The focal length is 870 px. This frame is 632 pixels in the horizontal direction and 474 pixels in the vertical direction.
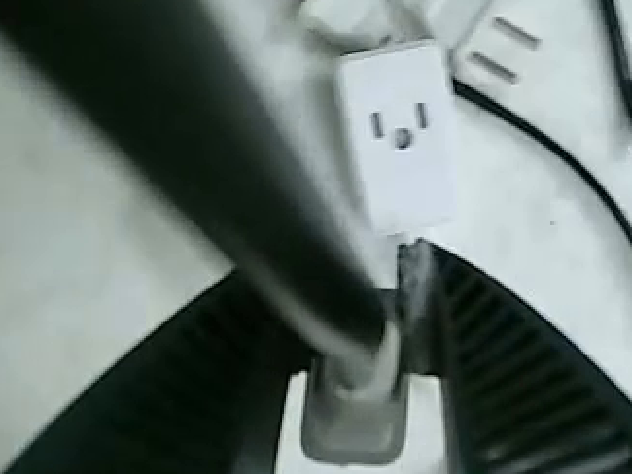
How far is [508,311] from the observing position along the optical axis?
0.383 feet

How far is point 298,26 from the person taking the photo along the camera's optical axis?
25.8cm

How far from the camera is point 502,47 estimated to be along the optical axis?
24.9 cm

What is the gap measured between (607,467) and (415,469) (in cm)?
16.0

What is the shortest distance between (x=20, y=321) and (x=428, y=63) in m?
0.129

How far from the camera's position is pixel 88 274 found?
0.819 feet

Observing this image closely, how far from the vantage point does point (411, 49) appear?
0.751 feet

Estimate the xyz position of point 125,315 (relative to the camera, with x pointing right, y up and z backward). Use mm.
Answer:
(-51, -21, -248)

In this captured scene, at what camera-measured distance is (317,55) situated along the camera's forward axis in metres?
0.257

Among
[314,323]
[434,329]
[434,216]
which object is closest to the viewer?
[314,323]

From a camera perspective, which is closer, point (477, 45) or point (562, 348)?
point (562, 348)

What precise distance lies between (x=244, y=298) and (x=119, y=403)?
26 millimetres

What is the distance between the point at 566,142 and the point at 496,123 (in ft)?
0.072

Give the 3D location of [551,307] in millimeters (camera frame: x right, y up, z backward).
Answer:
(67, -21, -249)

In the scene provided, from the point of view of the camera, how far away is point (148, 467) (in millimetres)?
92

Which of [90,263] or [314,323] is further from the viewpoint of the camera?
[90,263]

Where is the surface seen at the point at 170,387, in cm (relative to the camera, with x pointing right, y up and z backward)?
(-1.6, -1.7, -10.4)

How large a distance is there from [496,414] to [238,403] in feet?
0.095

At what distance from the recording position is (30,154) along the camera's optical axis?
25.4 centimetres

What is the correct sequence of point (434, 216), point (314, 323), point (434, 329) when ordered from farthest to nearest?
1. point (434, 216)
2. point (434, 329)
3. point (314, 323)

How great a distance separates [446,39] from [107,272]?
115mm

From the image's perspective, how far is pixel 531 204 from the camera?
252 mm
